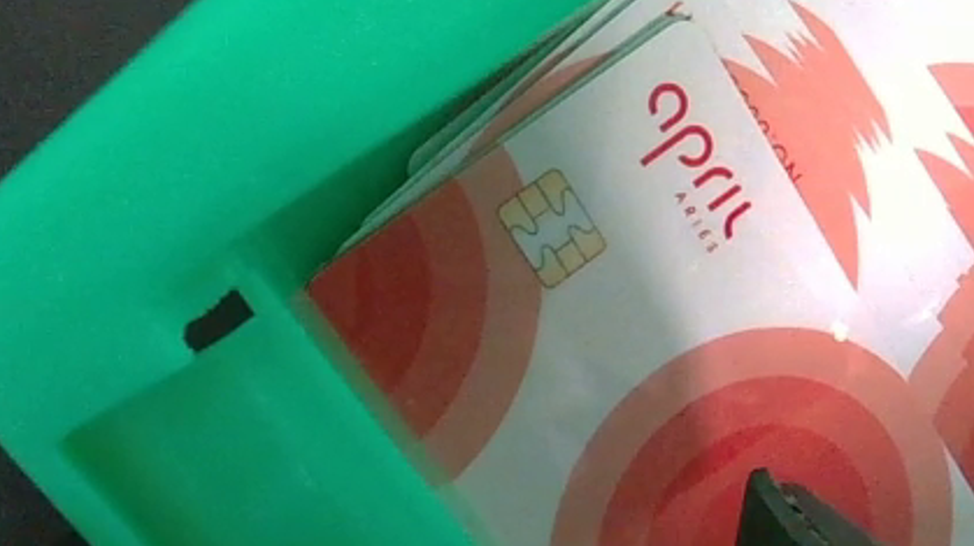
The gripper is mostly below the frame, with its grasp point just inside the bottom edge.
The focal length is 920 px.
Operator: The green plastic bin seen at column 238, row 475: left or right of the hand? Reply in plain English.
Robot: Left, judging by the image.
